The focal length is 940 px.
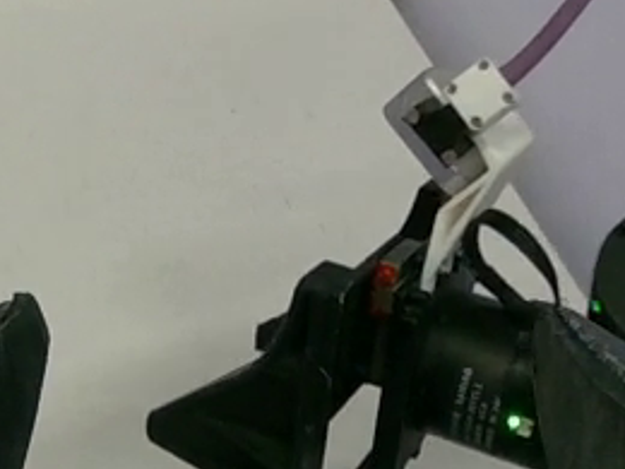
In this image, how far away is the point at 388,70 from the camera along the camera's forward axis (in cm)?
99.6

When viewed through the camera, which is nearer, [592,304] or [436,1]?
[592,304]

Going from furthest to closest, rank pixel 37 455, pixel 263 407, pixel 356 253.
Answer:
pixel 356 253
pixel 37 455
pixel 263 407

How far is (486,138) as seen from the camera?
0.32m

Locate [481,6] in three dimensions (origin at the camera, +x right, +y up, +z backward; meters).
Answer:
(0.190, 0.255, -1.043)

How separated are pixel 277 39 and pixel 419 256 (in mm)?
638

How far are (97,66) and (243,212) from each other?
177 mm

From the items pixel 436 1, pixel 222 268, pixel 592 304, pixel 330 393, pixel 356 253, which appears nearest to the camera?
pixel 592 304

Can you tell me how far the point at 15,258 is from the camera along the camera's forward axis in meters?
0.65

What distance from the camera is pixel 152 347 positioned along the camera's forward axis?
66.3 centimetres

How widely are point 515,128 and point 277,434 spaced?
13.8 centimetres

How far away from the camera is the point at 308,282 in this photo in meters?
0.31

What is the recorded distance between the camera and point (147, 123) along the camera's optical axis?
2.577 ft

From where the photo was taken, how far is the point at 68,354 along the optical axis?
2.065 feet

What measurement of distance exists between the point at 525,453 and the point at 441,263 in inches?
2.83

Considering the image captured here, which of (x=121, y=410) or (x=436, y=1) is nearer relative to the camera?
(x=121, y=410)

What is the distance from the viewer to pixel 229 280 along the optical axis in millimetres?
732

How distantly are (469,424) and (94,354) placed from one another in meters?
0.37

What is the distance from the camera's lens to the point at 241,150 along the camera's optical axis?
81.9 cm

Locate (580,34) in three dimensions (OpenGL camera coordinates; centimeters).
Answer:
(27.4, 20.4, -95.2)

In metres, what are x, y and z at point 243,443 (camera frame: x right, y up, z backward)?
(-0.025, -0.077, -0.351)

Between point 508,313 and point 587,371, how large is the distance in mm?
224

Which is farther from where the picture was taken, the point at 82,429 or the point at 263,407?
the point at 82,429
